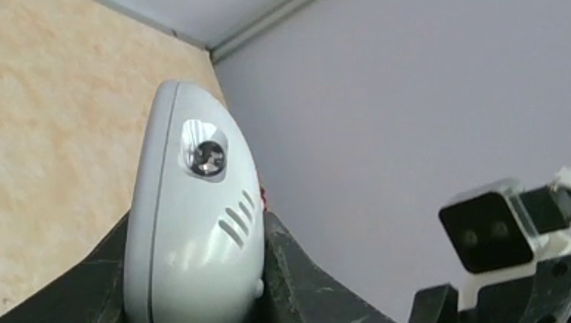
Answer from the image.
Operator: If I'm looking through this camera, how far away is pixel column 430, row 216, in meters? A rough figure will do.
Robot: 0.89 m
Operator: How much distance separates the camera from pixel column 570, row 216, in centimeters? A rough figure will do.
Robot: 34 cm
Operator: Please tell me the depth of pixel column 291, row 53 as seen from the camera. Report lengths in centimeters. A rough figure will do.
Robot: 101 cm
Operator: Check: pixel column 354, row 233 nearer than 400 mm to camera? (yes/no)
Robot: no
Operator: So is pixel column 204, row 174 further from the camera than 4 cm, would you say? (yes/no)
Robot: yes
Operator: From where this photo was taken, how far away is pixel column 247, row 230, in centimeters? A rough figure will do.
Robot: 10 cm
